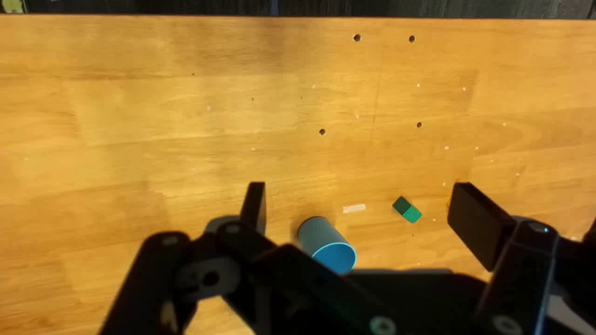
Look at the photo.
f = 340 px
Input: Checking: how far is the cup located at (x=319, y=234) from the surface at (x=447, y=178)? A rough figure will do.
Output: 10 inches.
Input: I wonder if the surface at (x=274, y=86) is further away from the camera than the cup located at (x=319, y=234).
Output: Nope.
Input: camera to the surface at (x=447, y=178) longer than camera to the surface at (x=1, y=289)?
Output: Yep.
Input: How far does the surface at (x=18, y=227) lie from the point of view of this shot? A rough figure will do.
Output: 17 inches.
